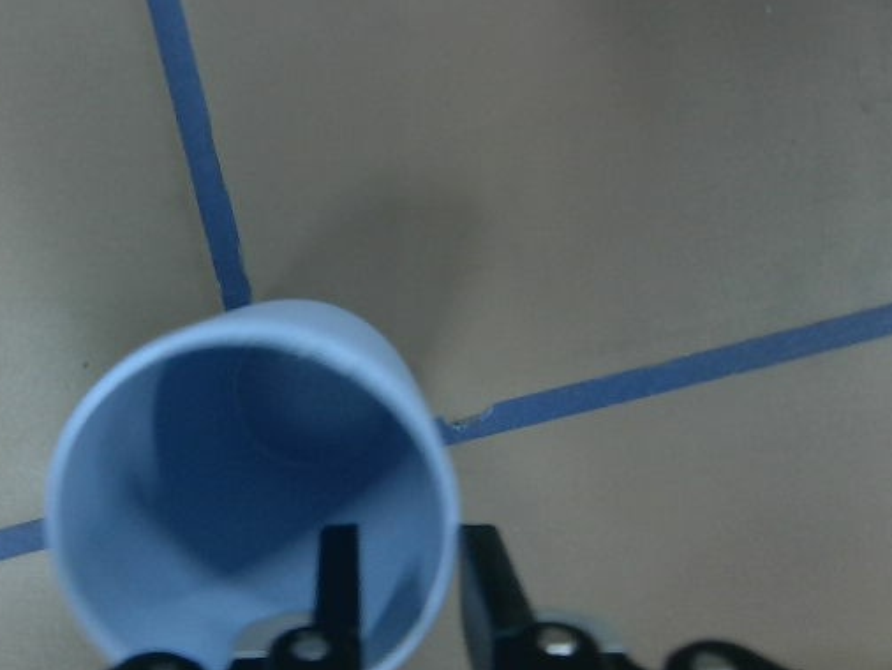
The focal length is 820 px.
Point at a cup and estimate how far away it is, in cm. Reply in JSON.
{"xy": [272, 422], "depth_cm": 25.6}
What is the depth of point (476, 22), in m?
0.252
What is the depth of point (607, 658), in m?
0.113
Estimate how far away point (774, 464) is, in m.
0.266
